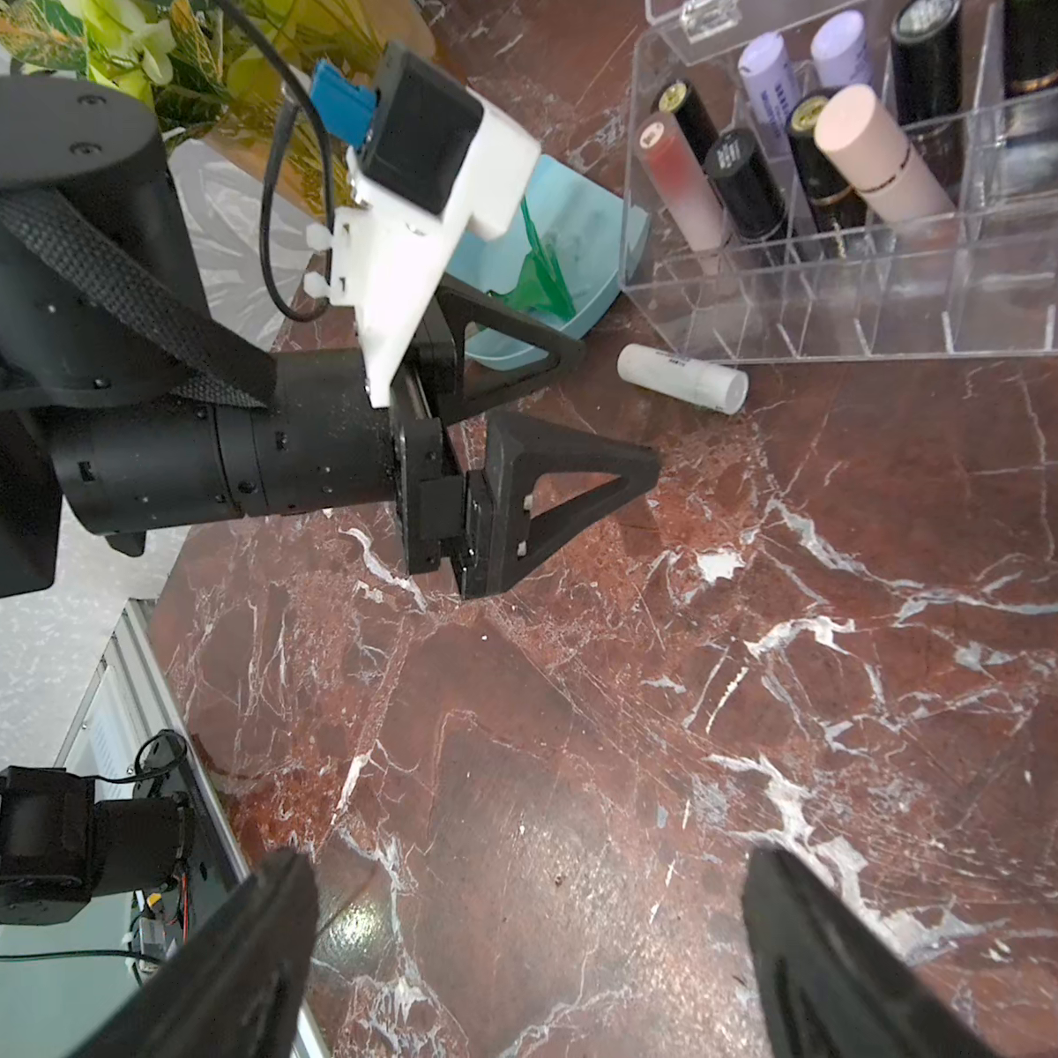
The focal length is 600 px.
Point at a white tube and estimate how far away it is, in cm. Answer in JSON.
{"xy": [701, 383], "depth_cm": 28.2}
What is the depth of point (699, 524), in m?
0.284
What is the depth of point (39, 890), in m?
0.397
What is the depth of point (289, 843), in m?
0.414
